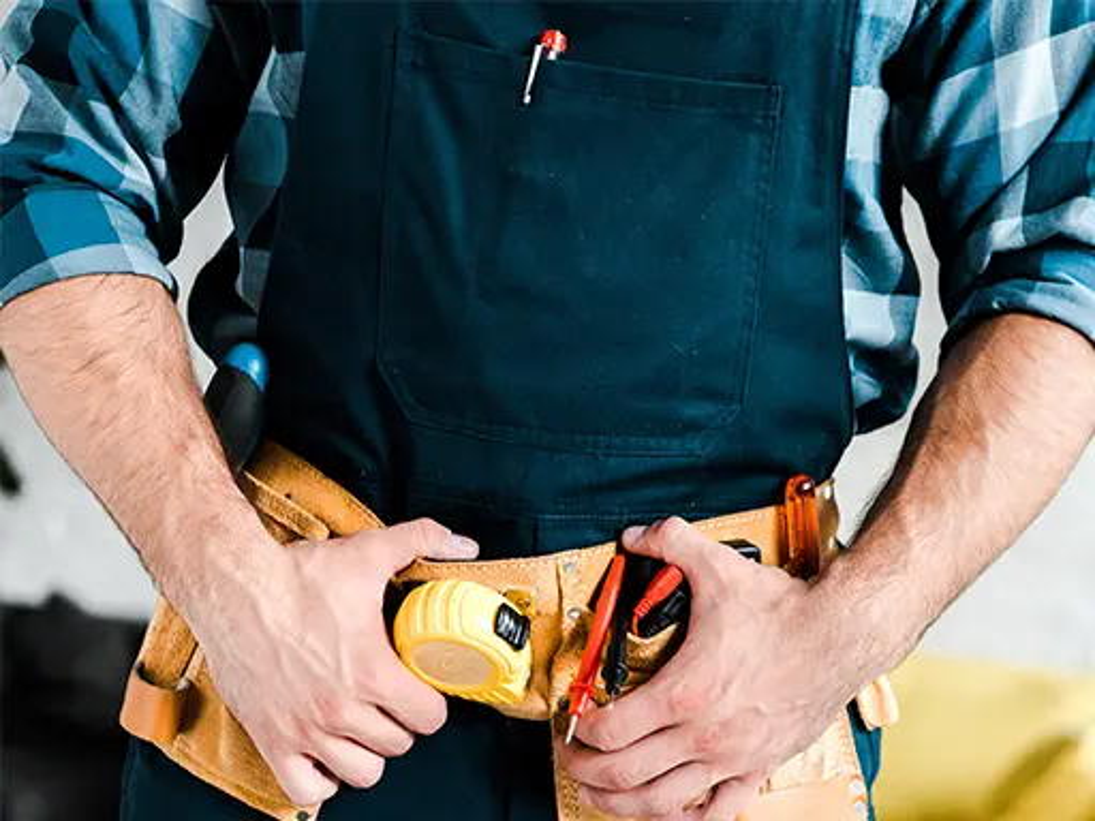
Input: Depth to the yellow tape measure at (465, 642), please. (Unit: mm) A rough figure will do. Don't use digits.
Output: one thousand sixty-six millimetres
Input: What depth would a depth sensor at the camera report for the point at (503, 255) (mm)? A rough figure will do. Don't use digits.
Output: one thousand one hundred one millimetres
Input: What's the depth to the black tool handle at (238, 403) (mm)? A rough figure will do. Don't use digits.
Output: one thousand one hundred sixty-two millimetres
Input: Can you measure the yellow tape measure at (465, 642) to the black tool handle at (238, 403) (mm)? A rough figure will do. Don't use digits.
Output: one hundred ninety-two millimetres
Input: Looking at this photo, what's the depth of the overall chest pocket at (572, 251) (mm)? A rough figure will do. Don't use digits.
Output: one thousand one hundred millimetres
